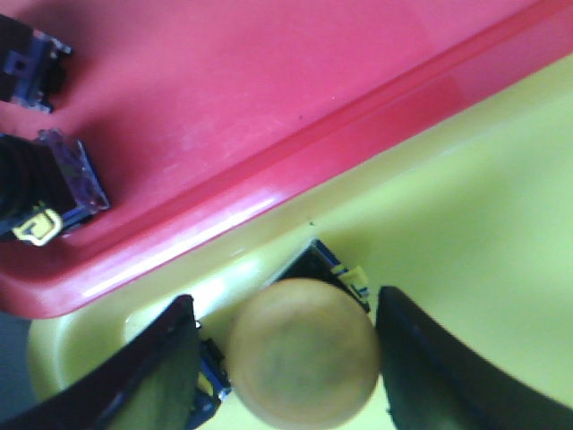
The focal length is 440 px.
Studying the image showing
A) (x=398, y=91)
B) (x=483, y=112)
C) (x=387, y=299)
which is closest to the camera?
(x=387, y=299)

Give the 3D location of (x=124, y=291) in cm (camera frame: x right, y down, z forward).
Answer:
(-6.3, 3.4, 17.5)

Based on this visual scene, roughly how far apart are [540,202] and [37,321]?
0.639 feet

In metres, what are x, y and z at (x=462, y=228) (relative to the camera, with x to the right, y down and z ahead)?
(0.070, 0.010, 0.174)

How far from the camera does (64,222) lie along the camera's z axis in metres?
0.157

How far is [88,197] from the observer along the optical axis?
0.561 feet

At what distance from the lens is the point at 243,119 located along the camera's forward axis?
182mm

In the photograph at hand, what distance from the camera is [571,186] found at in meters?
0.168

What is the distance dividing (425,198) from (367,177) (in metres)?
0.025

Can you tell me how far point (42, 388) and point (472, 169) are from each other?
0.597 feet

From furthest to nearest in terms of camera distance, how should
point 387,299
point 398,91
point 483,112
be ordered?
1. point 483,112
2. point 398,91
3. point 387,299

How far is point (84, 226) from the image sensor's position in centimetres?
18.9

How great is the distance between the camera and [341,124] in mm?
152

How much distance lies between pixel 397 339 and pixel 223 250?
0.316 feet

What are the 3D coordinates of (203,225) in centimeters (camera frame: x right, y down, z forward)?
(-2.8, 0.7, 15.5)

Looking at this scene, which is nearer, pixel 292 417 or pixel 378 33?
pixel 292 417

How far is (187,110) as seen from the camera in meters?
0.185

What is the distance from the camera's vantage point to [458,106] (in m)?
0.144

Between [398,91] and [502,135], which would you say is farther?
[502,135]

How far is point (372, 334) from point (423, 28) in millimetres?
122

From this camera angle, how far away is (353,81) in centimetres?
17.5

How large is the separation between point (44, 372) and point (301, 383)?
0.368 feet

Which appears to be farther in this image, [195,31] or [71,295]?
[195,31]
